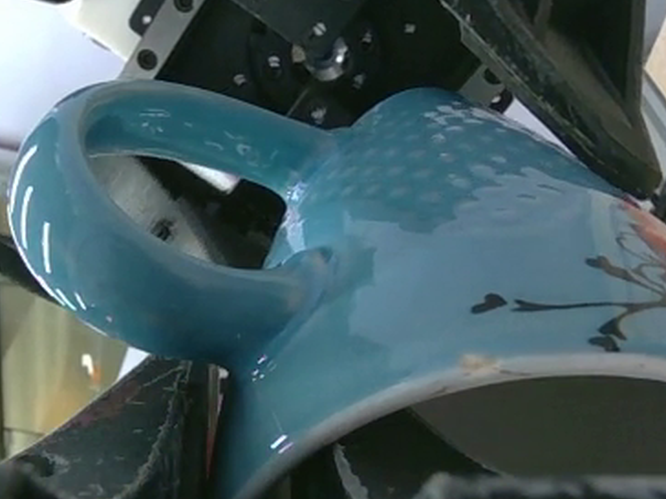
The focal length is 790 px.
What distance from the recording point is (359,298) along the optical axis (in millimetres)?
91

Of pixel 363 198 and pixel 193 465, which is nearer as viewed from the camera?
pixel 193 465

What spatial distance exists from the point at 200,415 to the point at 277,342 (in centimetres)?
1.3

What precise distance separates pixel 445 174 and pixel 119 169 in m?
0.12

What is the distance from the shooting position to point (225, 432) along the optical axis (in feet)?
0.28

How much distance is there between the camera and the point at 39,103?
84.3 cm

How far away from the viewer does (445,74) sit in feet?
0.72

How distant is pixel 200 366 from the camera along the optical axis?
10.6 cm

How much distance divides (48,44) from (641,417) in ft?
2.63

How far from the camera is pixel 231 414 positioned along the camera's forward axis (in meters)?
0.09

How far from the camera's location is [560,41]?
175 millimetres

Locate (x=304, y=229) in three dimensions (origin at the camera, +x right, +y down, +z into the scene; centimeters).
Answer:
(-0.4, -0.3, 11.7)

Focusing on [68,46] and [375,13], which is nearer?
[375,13]

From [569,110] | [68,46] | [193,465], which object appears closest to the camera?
[193,465]

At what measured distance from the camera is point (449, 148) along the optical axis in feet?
0.40

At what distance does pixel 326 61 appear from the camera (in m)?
0.21

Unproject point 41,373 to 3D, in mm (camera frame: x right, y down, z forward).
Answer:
(-1452, 616, 3876)

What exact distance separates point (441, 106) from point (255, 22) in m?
0.08

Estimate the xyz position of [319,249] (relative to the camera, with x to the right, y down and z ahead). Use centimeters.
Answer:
(-0.2, 0.0, 10.6)

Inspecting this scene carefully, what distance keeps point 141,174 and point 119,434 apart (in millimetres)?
132

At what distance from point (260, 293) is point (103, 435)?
25mm

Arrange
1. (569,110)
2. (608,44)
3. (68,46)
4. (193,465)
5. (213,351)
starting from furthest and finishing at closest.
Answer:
(68,46) > (608,44) > (569,110) > (213,351) > (193,465)

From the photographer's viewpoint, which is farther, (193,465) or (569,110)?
(569,110)
